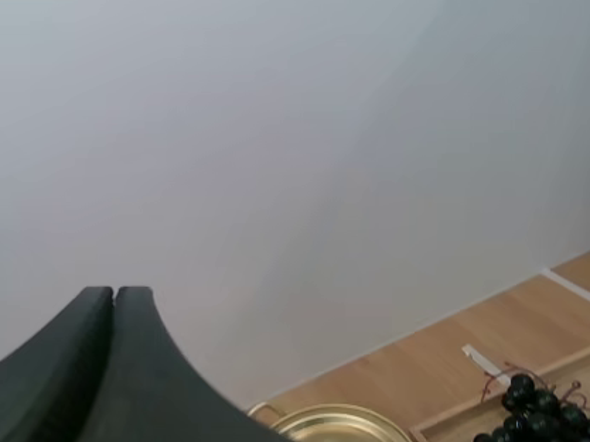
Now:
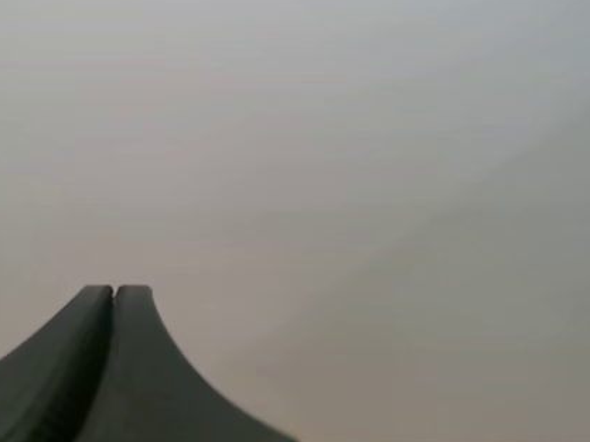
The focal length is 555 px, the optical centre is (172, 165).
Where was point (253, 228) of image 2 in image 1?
[200, 223]
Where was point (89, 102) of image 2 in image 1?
[9, 176]
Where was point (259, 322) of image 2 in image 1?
[235, 297]
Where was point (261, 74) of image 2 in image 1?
[154, 91]
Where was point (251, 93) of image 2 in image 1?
[152, 112]
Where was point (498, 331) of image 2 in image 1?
[431, 221]
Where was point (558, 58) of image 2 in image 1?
out of view
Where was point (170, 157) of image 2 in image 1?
[102, 194]
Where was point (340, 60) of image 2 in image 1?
[219, 52]
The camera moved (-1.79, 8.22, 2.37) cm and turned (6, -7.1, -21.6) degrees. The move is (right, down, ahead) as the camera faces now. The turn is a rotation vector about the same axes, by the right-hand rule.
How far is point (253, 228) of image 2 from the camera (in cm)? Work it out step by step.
Same point in image 1: (200, 223)
Lens distortion: small
Corrected for the turn = (200, 223) rotated by (-6, 7.1, 21.6) degrees = (234, 302)
Disparity in y = 302 - 228 = 74 px
Pixels from centre = 302 - 165 = 137 px
Depth = (focal length * move down - pixels from centre * move ahead) / disparity = (555 * 8.22 - 137 * 2.37) / 74 = (4562.1 - 324.69) / 74 = 4237.41 / 74 = 57.3 cm
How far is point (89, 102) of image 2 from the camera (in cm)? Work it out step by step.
Same point in image 1: (9, 176)
Lens distortion: small
Corrected for the turn = (9, 176) rotated by (-6, 7.1, 21.6) degrees = (76, 185)
Disparity in y = 185 - 102 = 83 px
Pixels from centre = 185 - 165 = 20 px
Depth = (focal length * move down - pixels from centre * move ahead) / disparity = (555 * 8.22 - 20 * 2.37) / 83 = (4562.1 - 47.4) / 83 = 4514.7 / 83 = 54.4 cm
